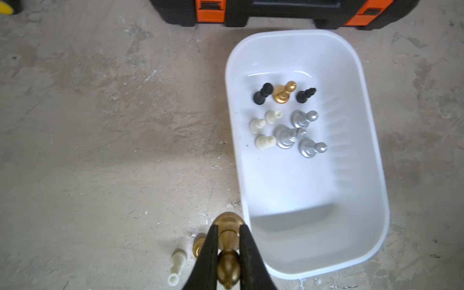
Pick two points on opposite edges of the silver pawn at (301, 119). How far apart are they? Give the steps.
Actual span ≈ 3.6 cm
Endpoints: (291, 119), (316, 119)
Span in the image = 316 − 291 = 25 px
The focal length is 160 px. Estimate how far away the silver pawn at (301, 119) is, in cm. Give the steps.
Depth = focal length × actual span ÷ span in the image = 160 × 3.6 ÷ 25 = 23.0 cm
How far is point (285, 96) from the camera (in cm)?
23.1
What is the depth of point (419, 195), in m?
0.26
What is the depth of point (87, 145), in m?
0.21
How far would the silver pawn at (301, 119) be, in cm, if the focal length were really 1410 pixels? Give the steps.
Depth = focal length × actual span ÷ span in the image = 1410 × 3.6 ÷ 25 = 203.0 cm
